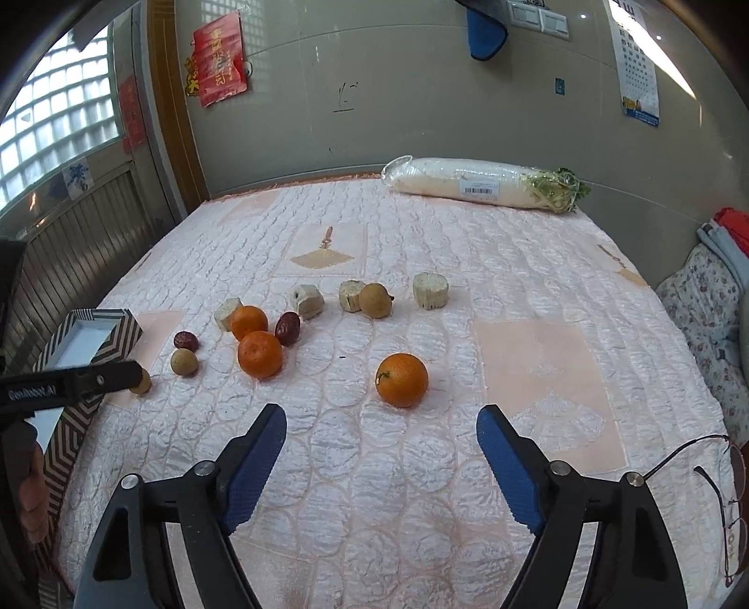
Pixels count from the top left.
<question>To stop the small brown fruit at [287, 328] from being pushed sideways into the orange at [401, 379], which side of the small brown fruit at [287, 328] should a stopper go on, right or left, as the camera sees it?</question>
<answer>right</answer>
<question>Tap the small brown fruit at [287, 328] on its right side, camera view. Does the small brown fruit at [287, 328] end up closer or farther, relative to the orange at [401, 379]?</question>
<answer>farther</answer>
